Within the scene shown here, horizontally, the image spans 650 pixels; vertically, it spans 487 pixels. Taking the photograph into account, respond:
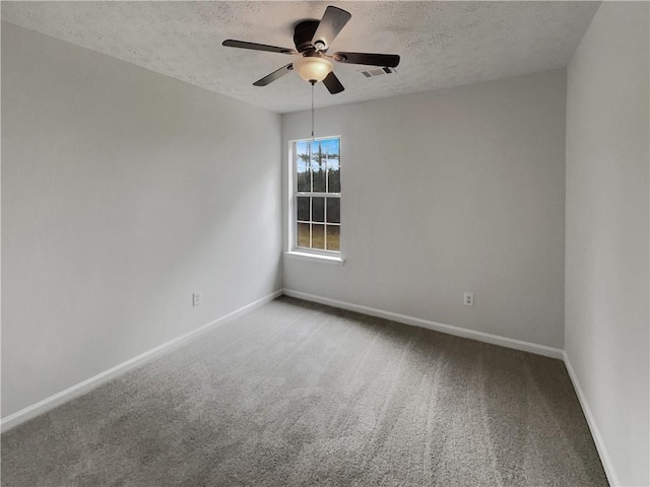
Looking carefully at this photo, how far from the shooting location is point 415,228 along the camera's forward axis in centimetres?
342

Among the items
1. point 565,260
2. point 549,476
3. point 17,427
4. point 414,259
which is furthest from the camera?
point 414,259

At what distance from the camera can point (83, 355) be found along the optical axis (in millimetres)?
2375

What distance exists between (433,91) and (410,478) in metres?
3.14

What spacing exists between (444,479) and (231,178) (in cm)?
315

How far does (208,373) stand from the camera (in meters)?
2.61

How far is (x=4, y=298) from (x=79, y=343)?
566 millimetres

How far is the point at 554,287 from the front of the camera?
9.06 feet

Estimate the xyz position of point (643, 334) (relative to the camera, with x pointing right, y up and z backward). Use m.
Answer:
(1.23, -0.35, -1.26)

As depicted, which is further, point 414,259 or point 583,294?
point 414,259

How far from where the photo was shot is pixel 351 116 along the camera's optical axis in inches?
145

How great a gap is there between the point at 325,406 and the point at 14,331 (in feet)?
6.62

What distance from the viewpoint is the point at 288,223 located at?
443cm

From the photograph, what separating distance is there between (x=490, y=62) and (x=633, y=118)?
1.42 metres

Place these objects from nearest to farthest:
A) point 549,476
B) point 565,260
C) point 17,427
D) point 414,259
point 549,476
point 17,427
point 565,260
point 414,259

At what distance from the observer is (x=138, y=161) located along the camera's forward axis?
265 cm

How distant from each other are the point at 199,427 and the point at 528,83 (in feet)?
11.7

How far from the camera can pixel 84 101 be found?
89.5 inches

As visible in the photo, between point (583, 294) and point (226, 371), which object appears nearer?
point (583, 294)

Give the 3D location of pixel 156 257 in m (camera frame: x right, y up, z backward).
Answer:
(-1.47, -0.12, -2.85)

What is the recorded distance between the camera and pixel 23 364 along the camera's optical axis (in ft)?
6.80

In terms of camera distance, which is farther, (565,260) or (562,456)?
(565,260)

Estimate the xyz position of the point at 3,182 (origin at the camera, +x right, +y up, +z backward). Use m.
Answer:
(-1.89, 0.36, -1.92)
